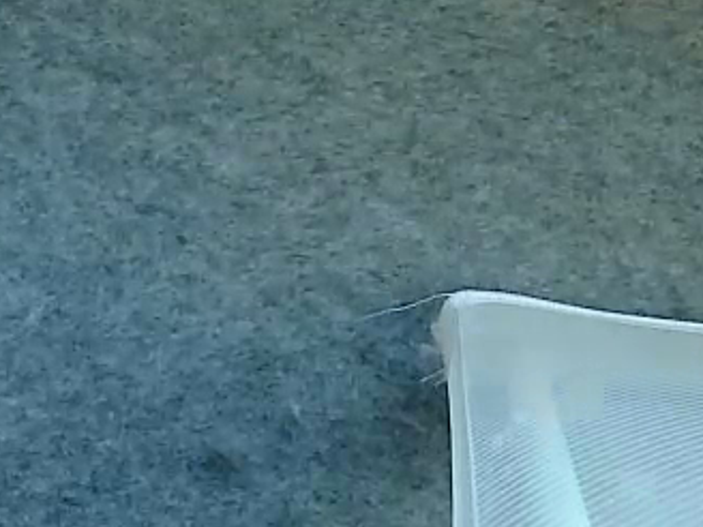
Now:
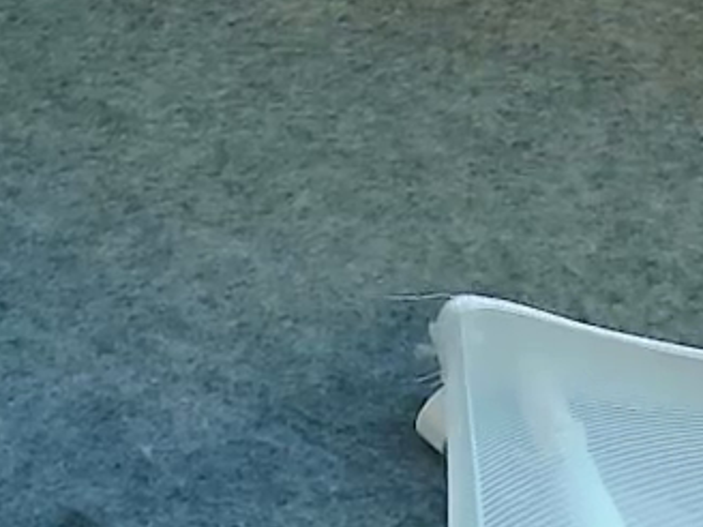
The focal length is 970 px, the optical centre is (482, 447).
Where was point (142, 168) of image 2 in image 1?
[333, 133]
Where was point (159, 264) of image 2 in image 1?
[334, 230]
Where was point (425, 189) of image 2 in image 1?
[602, 207]
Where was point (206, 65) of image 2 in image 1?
[410, 44]
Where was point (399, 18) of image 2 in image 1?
[604, 33]
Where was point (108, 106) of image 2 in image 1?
[310, 66]
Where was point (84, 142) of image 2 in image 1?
[282, 97]
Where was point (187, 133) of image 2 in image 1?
[381, 108]
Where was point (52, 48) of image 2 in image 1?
out of view
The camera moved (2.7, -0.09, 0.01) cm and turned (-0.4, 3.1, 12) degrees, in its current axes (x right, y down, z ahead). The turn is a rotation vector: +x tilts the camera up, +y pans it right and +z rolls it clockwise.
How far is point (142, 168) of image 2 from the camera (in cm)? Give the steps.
Match in image 1: (333, 133)
Lens distortion: small
With the camera's turn undone = (333, 133) rotated by (0.4, -3.1, -12) degrees = (215, 166)
Parallax in x = 215 - 142 = 73 px
Pixels from centre = 215 - 482 = -267 px
Depth = (focal length * move right - pixels from centre * move ahead) / parallax = (970 * 2.7 - (-267) * 0.01) / 73 = (2619 - (-2.67)) / 73 = 2621.67 / 73 = 35.9 cm
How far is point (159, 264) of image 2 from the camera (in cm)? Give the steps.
Match in image 1: (334, 230)
Lens distortion: small
With the camera's turn undone = (334, 230) rotated by (0.4, -3.1, -12) degrees = (237, 262)
Parallax in x = 237 - 159 = 78 px
Pixels from centre = 237 - 482 = -245 px
Depth = (focal length * move right - pixels from centre * move ahead) / parallax = (970 * 2.7 - (-245) * 0.01) / 78 = (2619 - (-2.45)) / 78 = 2621.45 / 78 = 33.6 cm
